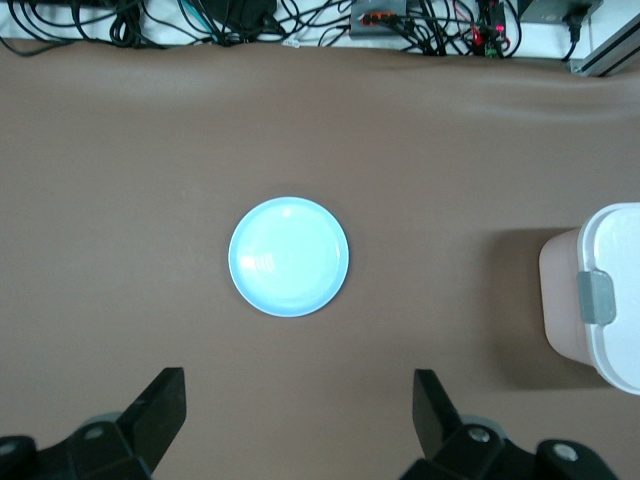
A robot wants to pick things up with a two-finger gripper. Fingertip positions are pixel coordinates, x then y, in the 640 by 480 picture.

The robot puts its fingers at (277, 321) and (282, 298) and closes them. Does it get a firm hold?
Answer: Yes

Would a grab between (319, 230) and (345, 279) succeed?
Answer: No

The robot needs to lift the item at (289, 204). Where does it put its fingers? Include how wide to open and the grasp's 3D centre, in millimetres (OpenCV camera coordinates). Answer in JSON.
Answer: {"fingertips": [[310, 247], [347, 230]], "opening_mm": 67, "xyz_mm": [9, -9, 622]}

